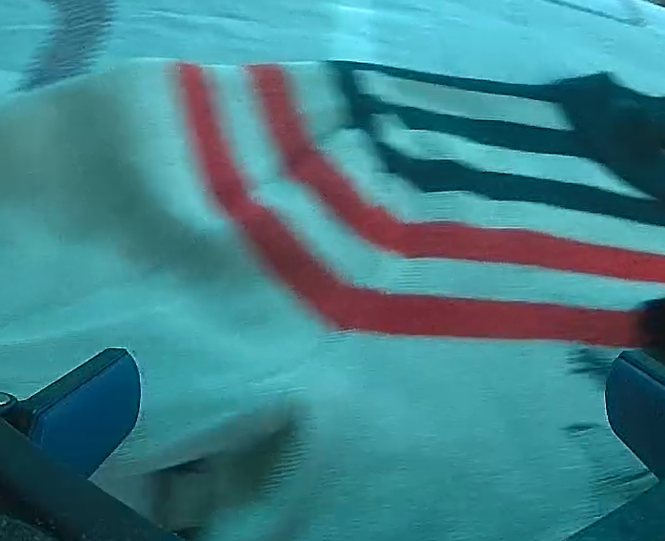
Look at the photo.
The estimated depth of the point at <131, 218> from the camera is 24.7 cm.
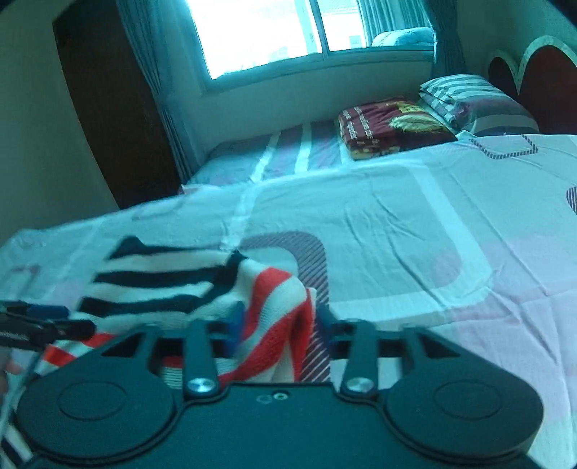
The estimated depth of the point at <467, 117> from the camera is 86.3 cm.
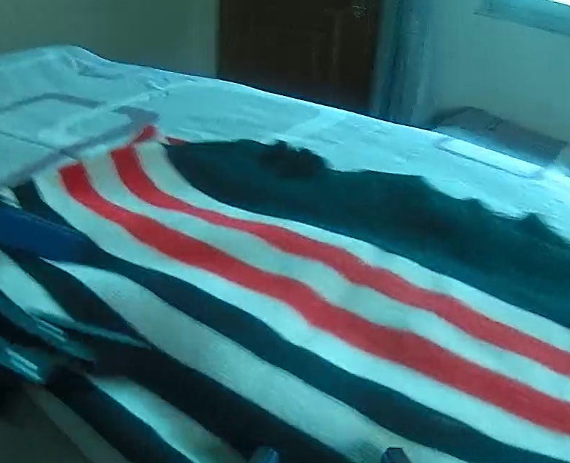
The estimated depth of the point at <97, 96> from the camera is 60.9 cm.
